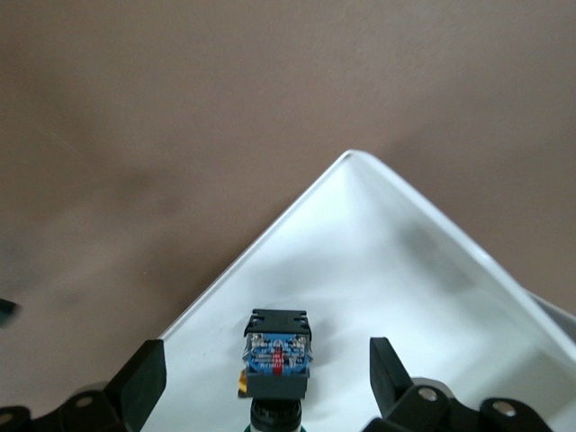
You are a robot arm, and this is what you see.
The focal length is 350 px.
1. The surface at <77, 183> closer than 10 cm to the lens?
no
2. If I'm looking through this camera, how far away is the button located at <276, 360>, in cm? No need to be exact. Just the number.
18
3. the surface at <526, 385> or the surface at <229, 118> nearer to camera
surface at <526, 385>
4. Does the surface at <391, 230> appear deeper in the image than the surface at <215, 91>?
no
5. What is the direct line distance between the button located at <276, 360> and the surface at <215, 91>, in cm? No need to be exact. Just the number.
19
6. Using depth, how far is the surface at <526, 385> from the surface at <391, 230>, in cm? No need to be exact. Just the number.
12
7. Tell me how far into the scene the surface at <330, 13> sits, measured from the camera. Use cm. No need to be exact. Just the number.
25
8. how far away is the surface at <441, 350> from the camera in this shot
Use cm. No need to be exact. Just the number.
23
